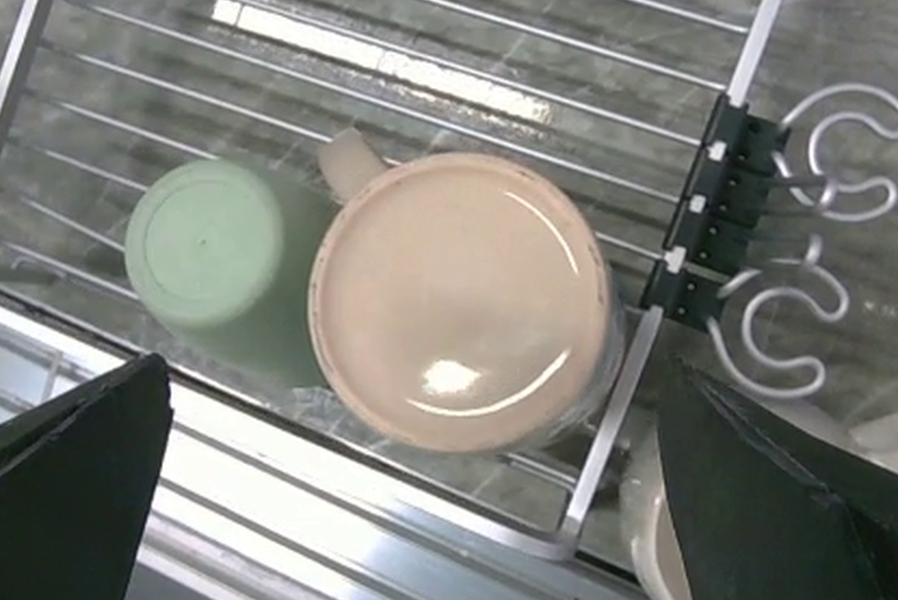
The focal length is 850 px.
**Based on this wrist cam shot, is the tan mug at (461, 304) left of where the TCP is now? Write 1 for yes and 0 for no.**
0

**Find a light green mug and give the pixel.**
(223, 256)

